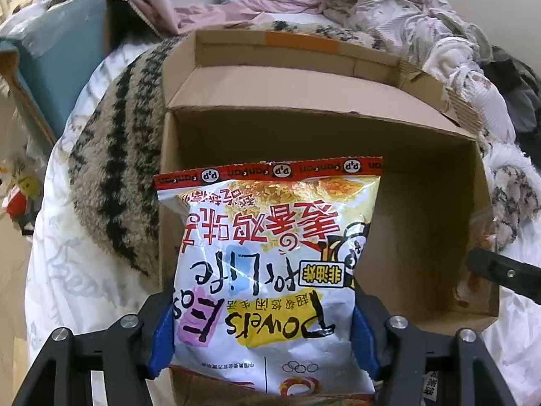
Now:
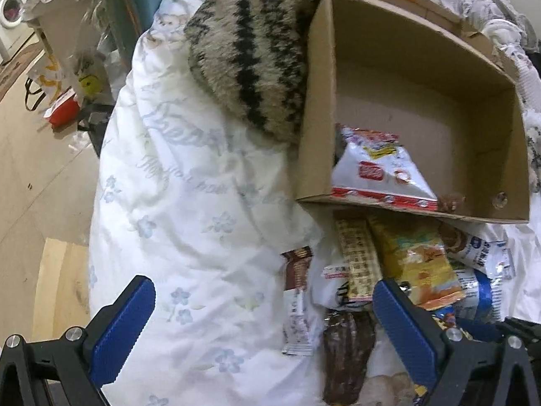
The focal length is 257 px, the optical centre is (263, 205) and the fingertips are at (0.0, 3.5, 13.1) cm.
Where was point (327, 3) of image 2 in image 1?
[166, 126]
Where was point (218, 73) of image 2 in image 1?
[90, 225]
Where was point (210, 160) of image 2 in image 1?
[109, 313]
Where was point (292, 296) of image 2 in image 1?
out of view
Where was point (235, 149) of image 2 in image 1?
[129, 301]
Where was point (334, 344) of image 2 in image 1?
out of view
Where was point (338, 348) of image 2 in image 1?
out of view
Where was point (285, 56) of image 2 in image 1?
[151, 196]
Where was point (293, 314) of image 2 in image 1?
out of view
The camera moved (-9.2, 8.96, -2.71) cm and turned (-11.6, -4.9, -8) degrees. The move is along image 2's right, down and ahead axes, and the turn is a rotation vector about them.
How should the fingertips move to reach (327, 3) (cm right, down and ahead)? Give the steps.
Match in image 1: (166, 126)
Lens distortion: too large to triangulate
Estimated depth ≈ 16.0 cm
Right of the camera ≈ 5.3 cm
Down from the camera ≈ -16.8 cm
Offset = (right, down, depth) − fingertips = (5.3, -16.8, 16.0) − (0.0, 3.5, 13.1) = (5.3, -20.3, 2.9) cm
If I closed now, would that point be between the fingertips? no
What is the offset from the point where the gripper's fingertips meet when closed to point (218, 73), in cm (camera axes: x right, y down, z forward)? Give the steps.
Match in image 1: (90, 225)
Lens distortion: too large to triangulate
Estimated depth ≈ 23.2 cm
Right of the camera ≈ -4.5 cm
Down from the camera ≈ -13.2 cm
Offset = (right, down, depth) − fingertips = (-4.5, -13.2, 23.2) − (0.0, 3.5, 13.1) = (-4.5, -16.7, 10.1) cm
If I closed now, would that point be between the fingertips? no
